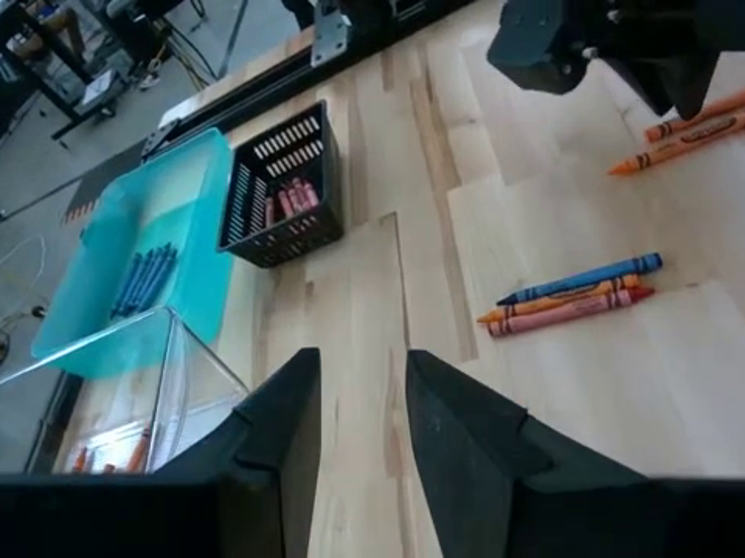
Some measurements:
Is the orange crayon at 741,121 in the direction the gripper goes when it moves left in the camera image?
no
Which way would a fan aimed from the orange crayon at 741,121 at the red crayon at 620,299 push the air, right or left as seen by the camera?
left
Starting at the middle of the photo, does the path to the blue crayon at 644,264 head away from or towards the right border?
towards
